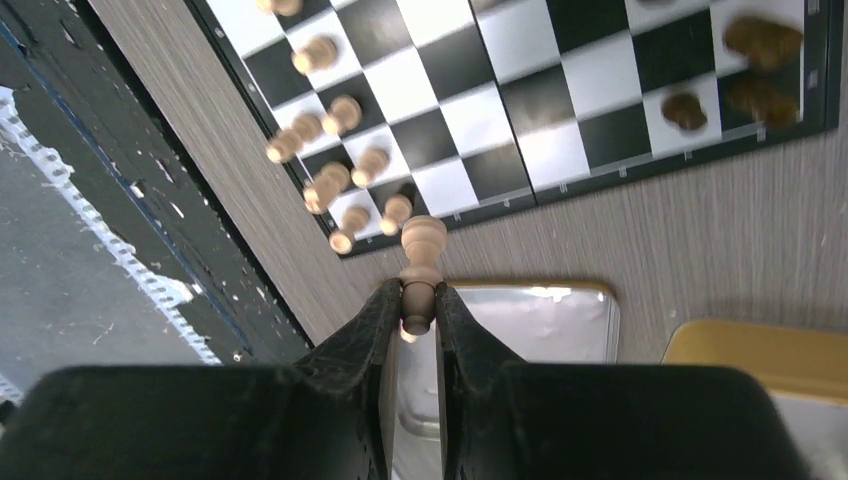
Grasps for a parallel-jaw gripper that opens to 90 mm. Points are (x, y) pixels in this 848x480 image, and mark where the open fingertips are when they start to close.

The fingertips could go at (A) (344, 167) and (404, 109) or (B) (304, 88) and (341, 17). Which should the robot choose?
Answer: B

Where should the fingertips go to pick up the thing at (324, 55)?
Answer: [[290, 85], [352, 15]]

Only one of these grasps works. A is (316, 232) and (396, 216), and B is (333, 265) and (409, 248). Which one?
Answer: A

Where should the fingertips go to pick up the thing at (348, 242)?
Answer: [[329, 220], [380, 227]]

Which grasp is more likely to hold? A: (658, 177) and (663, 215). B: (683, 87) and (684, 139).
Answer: B

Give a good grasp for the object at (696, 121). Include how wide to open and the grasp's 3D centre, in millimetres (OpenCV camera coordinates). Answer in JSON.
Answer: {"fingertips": [[673, 85], [697, 137]], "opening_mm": 30, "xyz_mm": [124, -62, 205]}

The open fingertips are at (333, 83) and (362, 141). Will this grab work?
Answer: Yes

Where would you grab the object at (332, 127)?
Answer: [[330, 81], [363, 143]]

